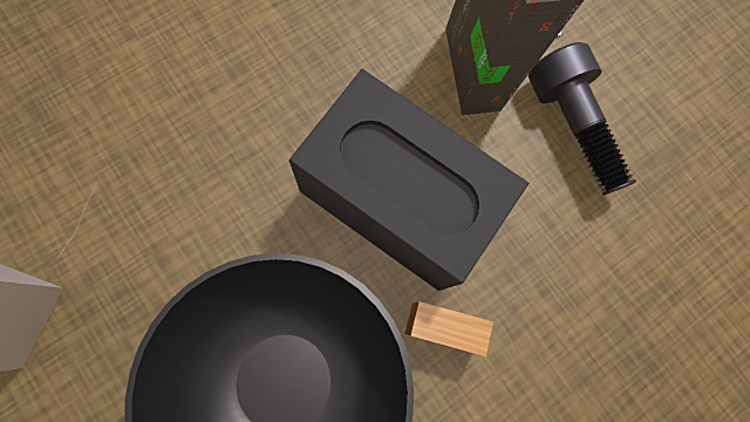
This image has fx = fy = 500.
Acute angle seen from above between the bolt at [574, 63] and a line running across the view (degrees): 69°
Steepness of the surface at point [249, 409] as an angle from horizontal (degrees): 0°
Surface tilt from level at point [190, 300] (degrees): 76°
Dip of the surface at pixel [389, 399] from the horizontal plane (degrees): 63°
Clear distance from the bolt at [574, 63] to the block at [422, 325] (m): 0.10 meters
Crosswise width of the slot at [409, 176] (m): 0.03 meters
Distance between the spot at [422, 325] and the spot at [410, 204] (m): 0.06 meters
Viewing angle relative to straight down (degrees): 13°
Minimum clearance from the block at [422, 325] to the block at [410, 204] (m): 0.01 meters
